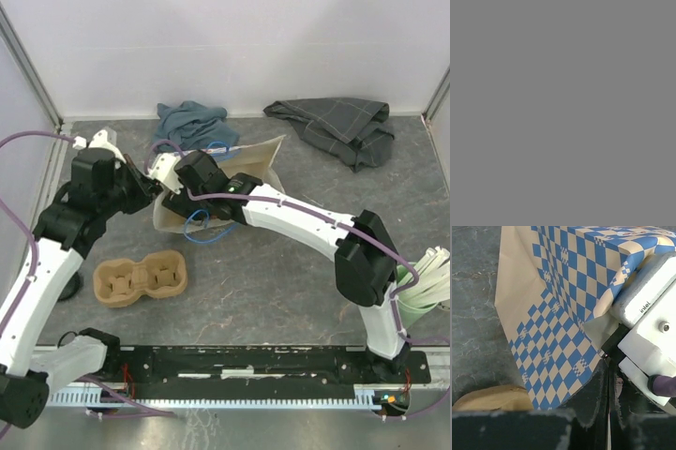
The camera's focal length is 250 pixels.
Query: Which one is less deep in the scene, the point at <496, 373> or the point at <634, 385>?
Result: point at <634, 385>
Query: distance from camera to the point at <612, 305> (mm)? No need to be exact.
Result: 123
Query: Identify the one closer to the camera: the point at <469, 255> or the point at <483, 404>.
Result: point at <483, 404>
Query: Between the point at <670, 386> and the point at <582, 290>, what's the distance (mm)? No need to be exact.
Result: 84
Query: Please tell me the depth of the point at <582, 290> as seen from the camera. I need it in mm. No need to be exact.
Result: 156
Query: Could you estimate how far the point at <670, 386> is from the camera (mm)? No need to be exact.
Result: 94
